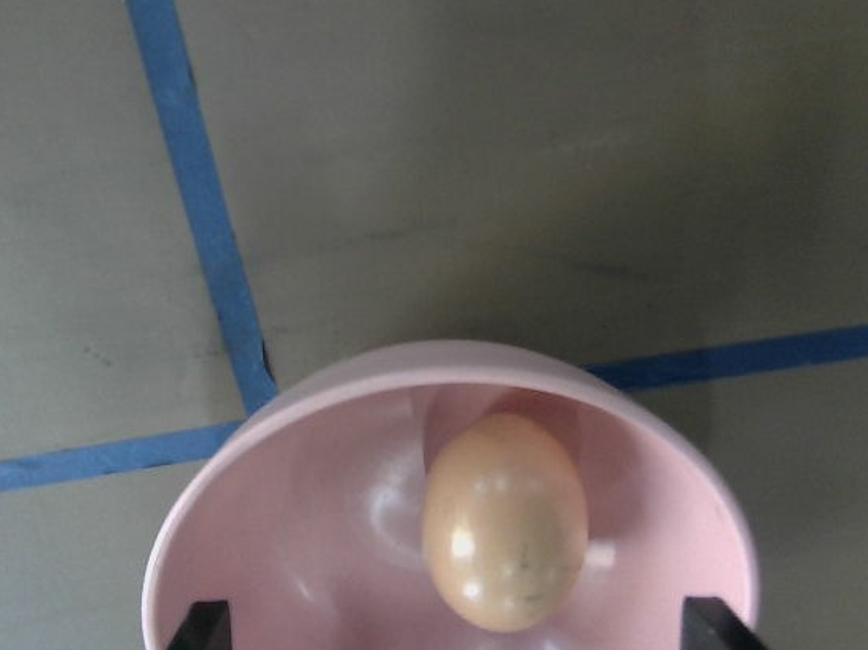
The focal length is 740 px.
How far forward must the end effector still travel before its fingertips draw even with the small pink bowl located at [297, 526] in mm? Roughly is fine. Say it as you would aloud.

Thirty-nine millimetres

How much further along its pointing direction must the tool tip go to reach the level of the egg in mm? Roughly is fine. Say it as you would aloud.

Twenty millimetres

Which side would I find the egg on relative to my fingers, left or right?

Right

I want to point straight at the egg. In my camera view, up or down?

Up

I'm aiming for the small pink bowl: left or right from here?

Left

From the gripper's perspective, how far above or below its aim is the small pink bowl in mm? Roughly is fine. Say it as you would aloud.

Up seven millimetres

